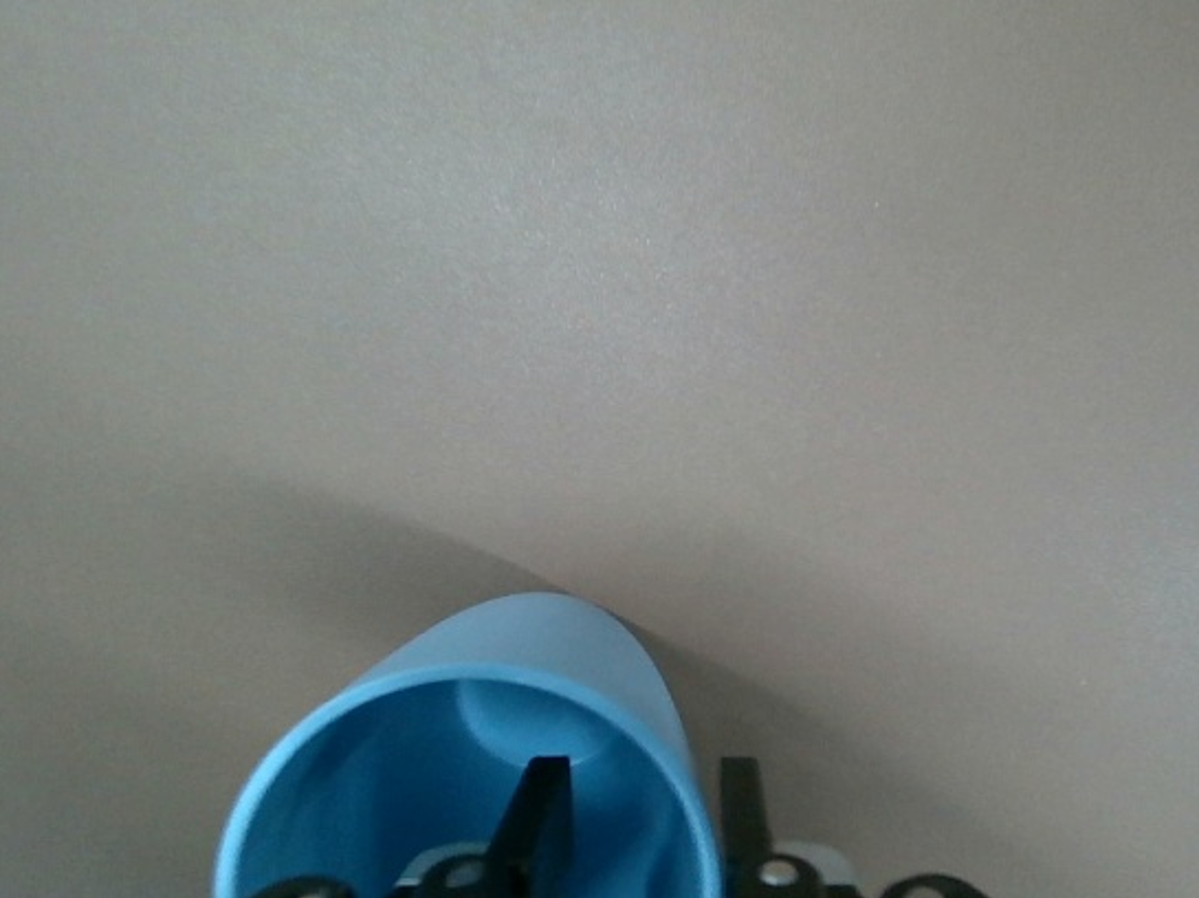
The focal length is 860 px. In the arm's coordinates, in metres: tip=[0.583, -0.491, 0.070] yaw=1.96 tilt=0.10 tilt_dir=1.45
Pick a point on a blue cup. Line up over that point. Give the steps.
Blue cup: at (397, 771)
Where the gripper would land: (635, 686)
Error right in the image ≈ -0.051 m
Error up in the image ≈ 0.002 m
Image right, in the arm's axes = (cos(yaw), sin(yaw)) = (cos(1.96), sin(1.96)) = (-0.379, 0.925)
Image up, in the arm's axes = (-sin(yaw), cos(yaw)) = (-0.925, -0.379)
Move = error right × image right + error up × image up = -0.051 × (-0.379, 0.925) + 0.002 × (-0.925, -0.379) = (0.017, -0.048) m
New position = tip + move = (0.583, -0.491) + (0.017, -0.048) = (0.600, -0.539) m
Length of the move = √(0.017² + (-0.048)²) = 0.051 m
Lined up before moving (within 0.02 m)? 0.051 ≥ 0.02, so no
